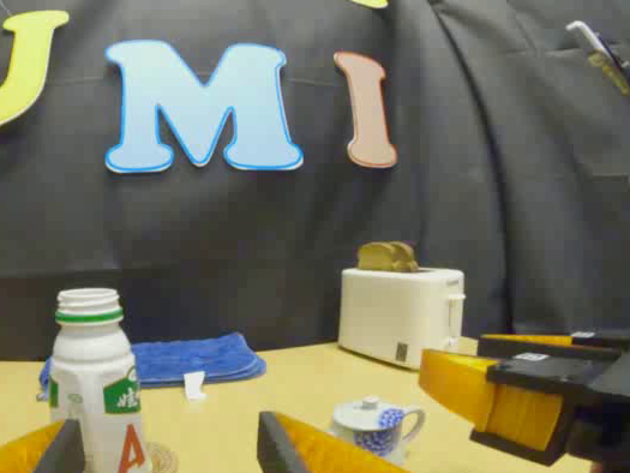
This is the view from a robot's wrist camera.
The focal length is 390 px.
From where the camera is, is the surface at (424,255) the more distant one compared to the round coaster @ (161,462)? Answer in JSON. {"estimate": true}
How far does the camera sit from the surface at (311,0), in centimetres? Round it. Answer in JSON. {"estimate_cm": 84}
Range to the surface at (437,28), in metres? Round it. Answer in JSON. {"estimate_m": 1.06}
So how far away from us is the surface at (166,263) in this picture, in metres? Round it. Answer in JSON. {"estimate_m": 0.62}
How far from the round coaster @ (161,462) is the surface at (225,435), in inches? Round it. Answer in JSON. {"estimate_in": 4}
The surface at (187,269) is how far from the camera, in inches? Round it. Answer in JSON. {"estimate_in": 25}
